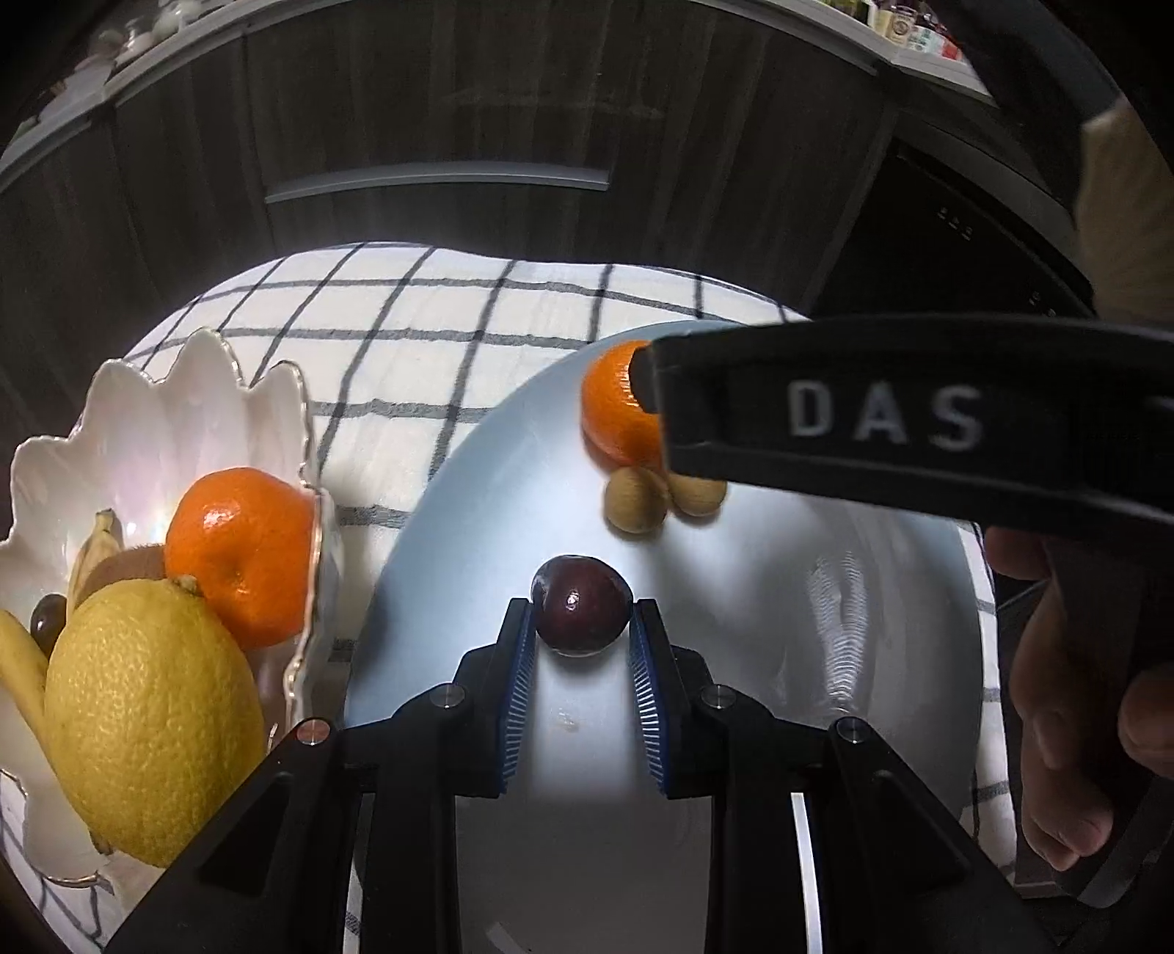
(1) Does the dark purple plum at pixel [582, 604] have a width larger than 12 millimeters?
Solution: yes
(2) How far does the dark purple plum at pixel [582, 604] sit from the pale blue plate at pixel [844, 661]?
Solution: 11.2 centimeters or so.
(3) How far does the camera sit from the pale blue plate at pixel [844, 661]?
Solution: Its depth is about 14.3 centimeters.
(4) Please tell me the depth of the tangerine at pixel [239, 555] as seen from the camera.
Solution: Roughly 7.8 centimeters from the viewpoint.
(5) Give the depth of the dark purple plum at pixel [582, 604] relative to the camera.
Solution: Close to 11.0 centimeters.
